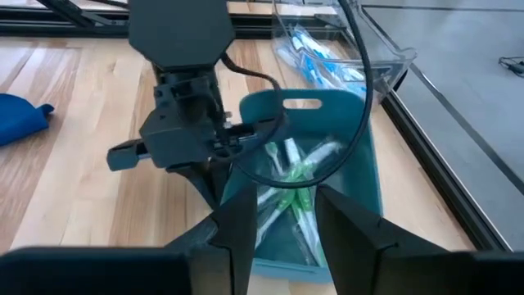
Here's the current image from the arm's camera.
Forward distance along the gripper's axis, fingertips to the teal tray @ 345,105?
244 mm.
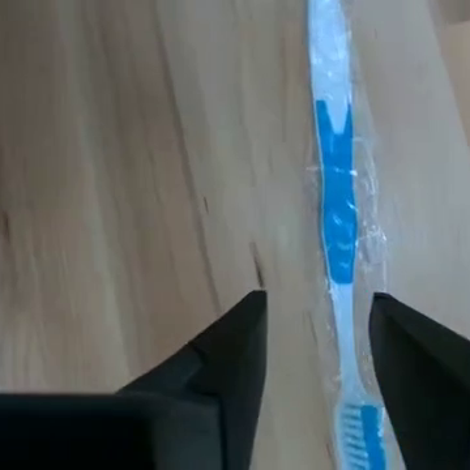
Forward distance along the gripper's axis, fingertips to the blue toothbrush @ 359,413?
14 mm.
